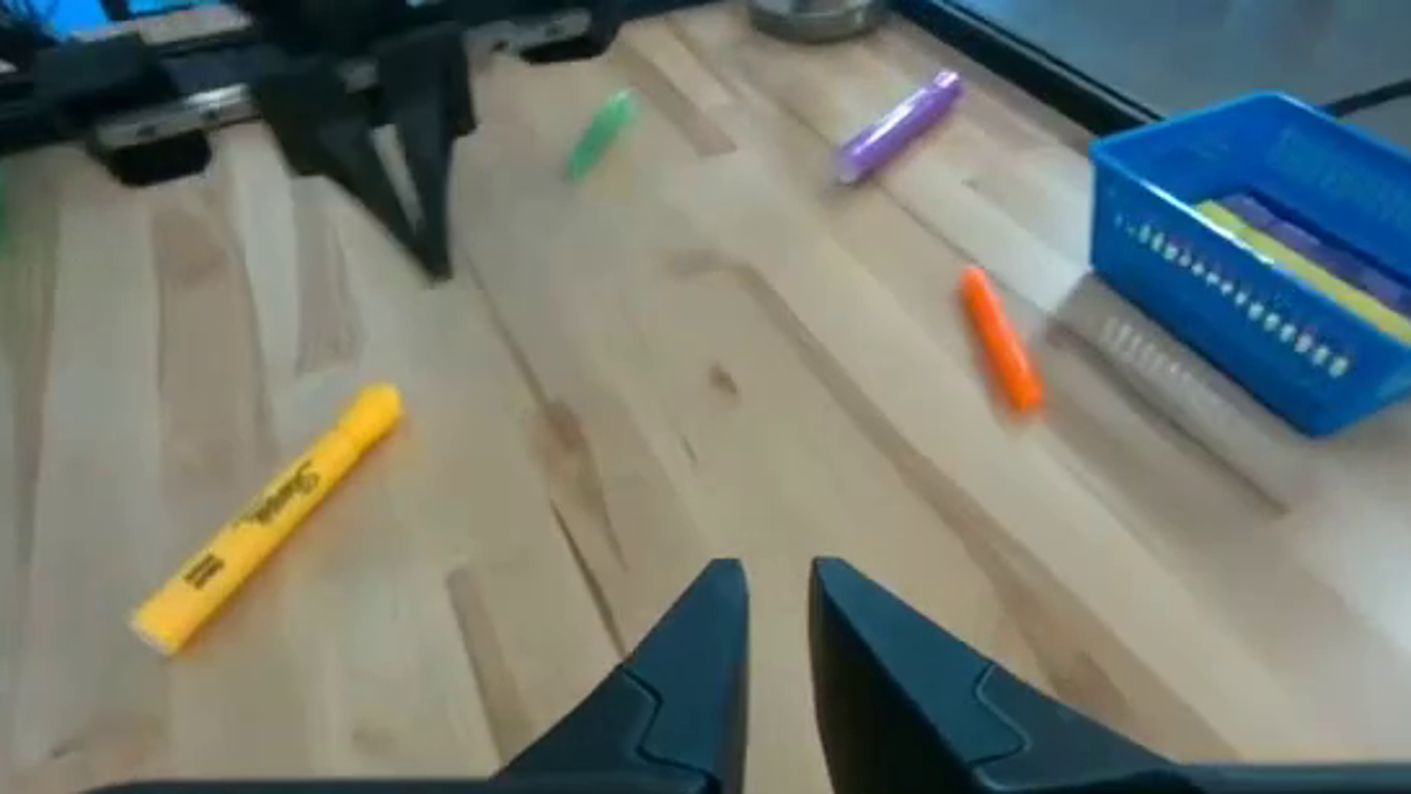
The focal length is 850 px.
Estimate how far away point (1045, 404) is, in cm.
33.4
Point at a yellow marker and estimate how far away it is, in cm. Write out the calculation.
Location: (179, 609)
Edges: (147, 640), (395, 391)
Apparent span = √((395 − 147)² + (640 − 391)²) = 351 px
Real span ≈ 11.9 cm
Depth = focal length × real span ÷ apparent span = 850 × 11.9 ÷ 351 = 28.8 cm
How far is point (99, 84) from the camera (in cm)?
25.9
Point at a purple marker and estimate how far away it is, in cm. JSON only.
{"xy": [885, 138], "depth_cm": 45.0}
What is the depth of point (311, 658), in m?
0.268
